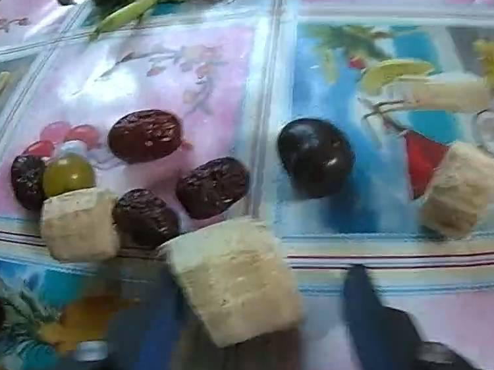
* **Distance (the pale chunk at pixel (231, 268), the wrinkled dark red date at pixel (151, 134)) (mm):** 74
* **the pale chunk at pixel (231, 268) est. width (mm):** 26
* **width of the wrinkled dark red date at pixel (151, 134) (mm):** 20
